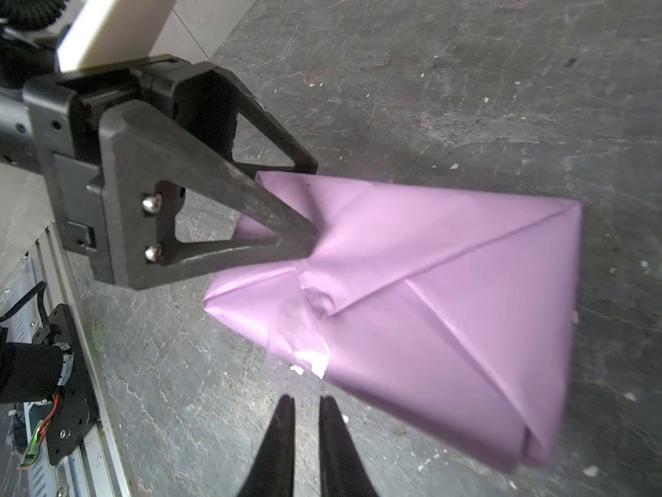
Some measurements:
1. Can you see whether point <126, 327> or point <156, 457> is farther from the camera?
point <126, 327>
2. Can you see whether point <229, 80> or point <603, 338> is farther from the camera?
point <603, 338>
3. Can you see whether point <614, 376> or point <560, 68> is farther from the camera?
point <560, 68>
